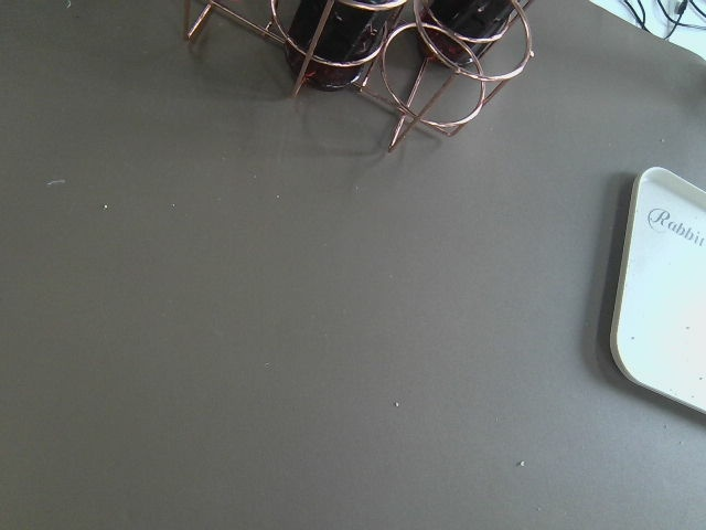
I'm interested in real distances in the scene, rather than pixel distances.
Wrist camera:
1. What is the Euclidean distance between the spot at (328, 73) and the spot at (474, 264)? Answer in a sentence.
The spot at (474, 264) lies at a distance from the spot at (328, 73) of about 19.1 centimeters.
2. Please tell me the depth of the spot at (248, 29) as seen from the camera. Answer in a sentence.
In camera coordinates, the spot at (248, 29) has a depth of 40.9 centimeters.
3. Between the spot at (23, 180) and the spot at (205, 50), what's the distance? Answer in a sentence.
The distance from the spot at (23, 180) to the spot at (205, 50) is 16.1 centimeters.
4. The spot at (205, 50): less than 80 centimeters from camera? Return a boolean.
true
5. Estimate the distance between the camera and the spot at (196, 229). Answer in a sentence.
Looking through the camera, the spot at (196, 229) is about 35.8 centimeters away.
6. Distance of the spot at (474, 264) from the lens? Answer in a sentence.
The z-distance from the camera to the spot at (474, 264) is 42.5 centimeters.
